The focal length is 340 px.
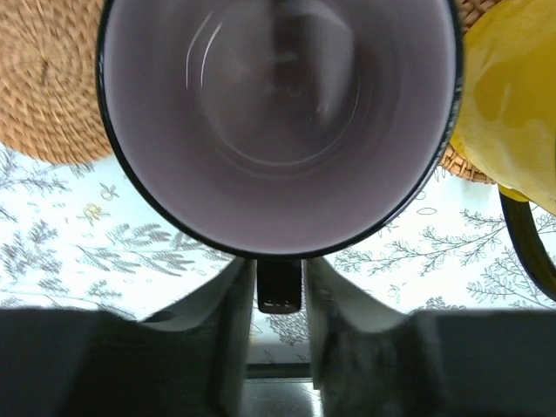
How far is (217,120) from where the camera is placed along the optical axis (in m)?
0.152

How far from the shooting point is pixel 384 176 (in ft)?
0.336

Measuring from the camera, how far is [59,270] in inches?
8.32

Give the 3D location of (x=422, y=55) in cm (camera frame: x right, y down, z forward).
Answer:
(3.8, -4.1, 9.0)

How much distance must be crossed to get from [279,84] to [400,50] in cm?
6.5

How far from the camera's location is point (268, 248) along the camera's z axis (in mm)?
98

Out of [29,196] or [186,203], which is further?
[29,196]

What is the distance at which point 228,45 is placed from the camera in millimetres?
146

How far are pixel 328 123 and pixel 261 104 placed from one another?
0.033 metres

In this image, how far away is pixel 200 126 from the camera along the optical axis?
0.450ft

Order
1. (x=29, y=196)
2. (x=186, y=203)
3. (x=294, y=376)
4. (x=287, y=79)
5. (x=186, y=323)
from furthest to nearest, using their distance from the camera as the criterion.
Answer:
(x=294, y=376), (x=29, y=196), (x=287, y=79), (x=186, y=203), (x=186, y=323)

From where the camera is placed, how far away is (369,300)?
8.7cm

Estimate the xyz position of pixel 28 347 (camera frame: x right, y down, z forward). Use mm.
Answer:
(-24, 13, 32)

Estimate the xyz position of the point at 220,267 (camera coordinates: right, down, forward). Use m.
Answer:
(-0.036, 0.036, 0.211)

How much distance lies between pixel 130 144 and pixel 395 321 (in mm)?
76

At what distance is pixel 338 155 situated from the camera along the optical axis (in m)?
0.144

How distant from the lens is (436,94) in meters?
0.086

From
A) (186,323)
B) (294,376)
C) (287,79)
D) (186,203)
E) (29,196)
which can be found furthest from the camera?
(294,376)

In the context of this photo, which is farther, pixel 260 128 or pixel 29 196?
pixel 29 196

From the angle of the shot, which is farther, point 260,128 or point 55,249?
point 55,249

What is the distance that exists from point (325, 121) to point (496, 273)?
15.1 centimetres

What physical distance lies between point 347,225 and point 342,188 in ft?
0.067

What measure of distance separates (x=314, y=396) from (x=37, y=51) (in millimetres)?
269
